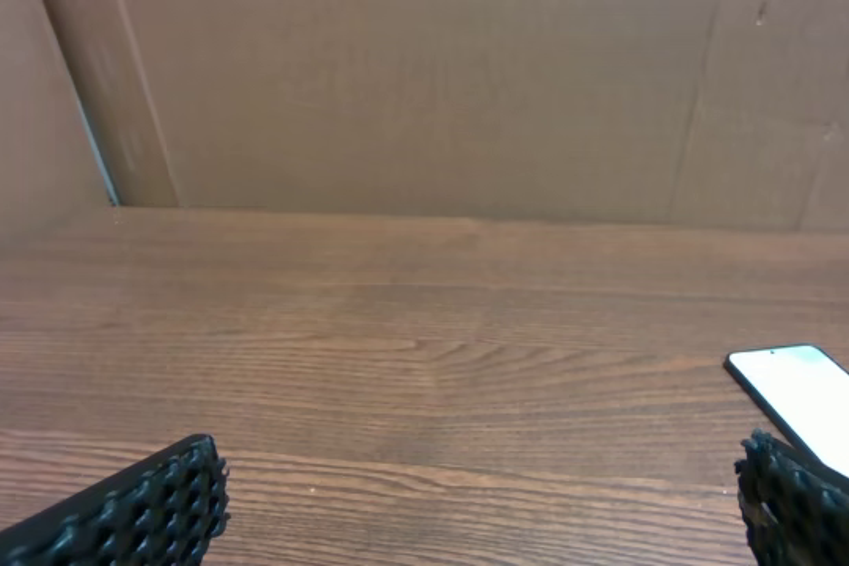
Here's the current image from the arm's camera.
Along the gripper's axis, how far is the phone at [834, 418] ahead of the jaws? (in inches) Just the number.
7.1

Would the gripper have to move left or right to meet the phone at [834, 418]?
right

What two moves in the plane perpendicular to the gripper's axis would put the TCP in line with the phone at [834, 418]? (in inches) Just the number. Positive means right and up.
9.1, -5.7

